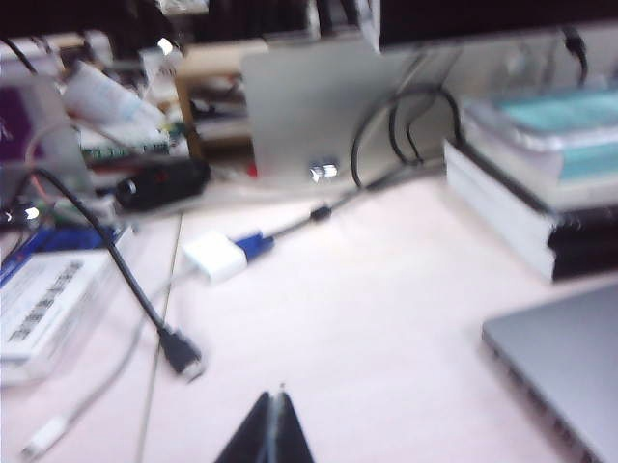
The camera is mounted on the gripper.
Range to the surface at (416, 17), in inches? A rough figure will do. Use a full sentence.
Relative to the camera, the surface at (416, 17) sits at a depth of 13in.
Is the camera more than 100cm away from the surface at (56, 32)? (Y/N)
N
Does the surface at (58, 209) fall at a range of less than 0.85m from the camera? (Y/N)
Y
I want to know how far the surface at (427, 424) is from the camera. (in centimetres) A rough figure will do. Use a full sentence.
Along the camera's viewing axis, the surface at (427, 424) is 26cm out.
